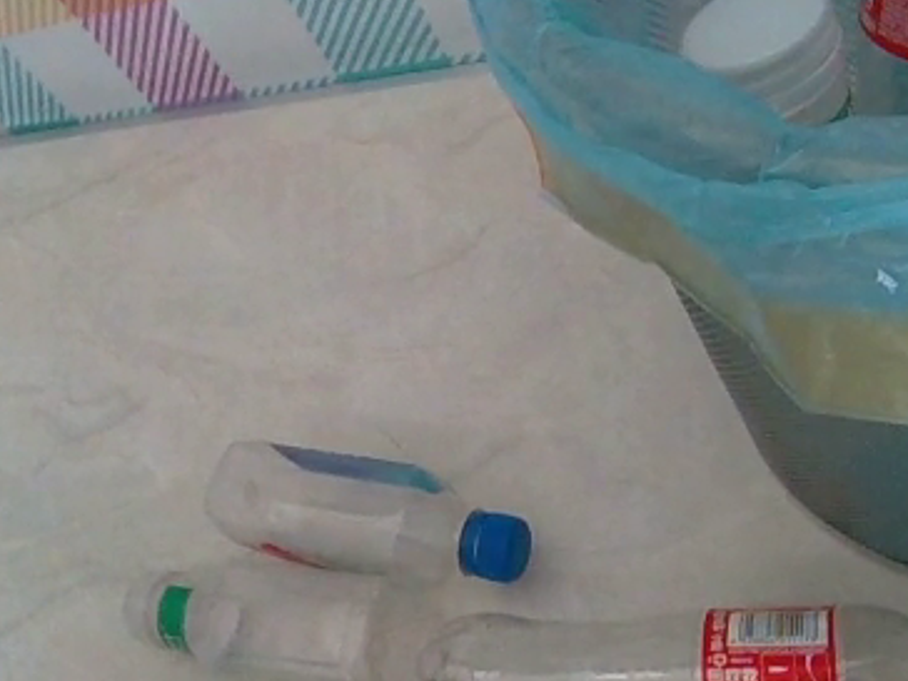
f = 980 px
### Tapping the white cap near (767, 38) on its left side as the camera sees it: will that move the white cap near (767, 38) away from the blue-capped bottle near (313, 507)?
Yes

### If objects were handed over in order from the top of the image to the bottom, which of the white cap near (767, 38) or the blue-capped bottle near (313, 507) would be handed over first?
The white cap

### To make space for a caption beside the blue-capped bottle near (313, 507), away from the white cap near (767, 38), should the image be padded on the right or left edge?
Left

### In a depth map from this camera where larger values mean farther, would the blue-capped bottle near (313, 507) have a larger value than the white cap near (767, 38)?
Yes

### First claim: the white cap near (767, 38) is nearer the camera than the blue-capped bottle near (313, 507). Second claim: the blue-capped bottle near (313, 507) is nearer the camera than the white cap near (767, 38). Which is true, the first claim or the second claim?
The first claim

